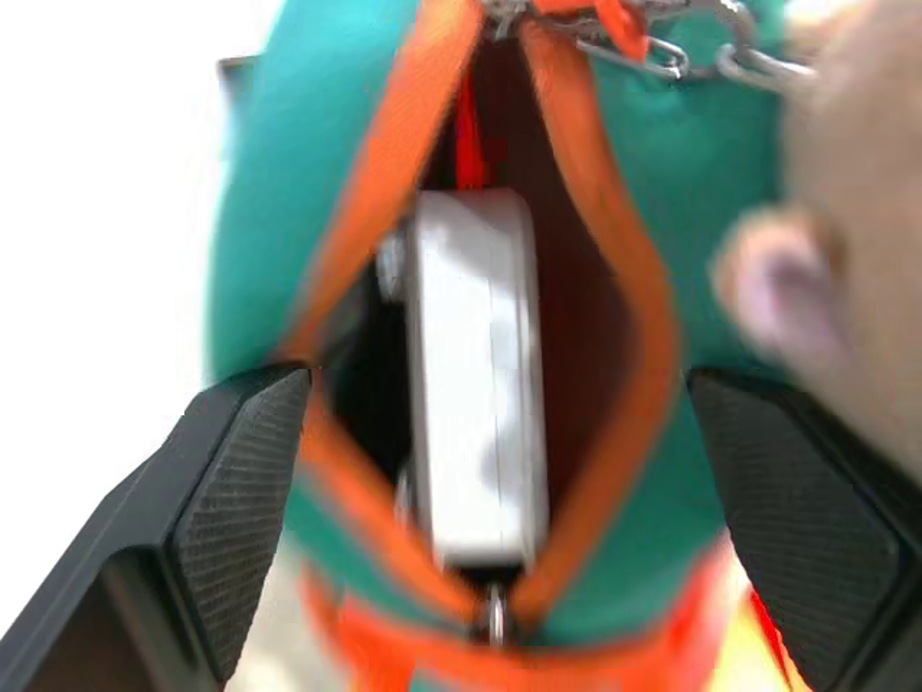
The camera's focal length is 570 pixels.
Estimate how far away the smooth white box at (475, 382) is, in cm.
11.3
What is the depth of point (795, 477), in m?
0.071
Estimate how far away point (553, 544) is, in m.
0.111
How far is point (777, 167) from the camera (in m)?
0.084
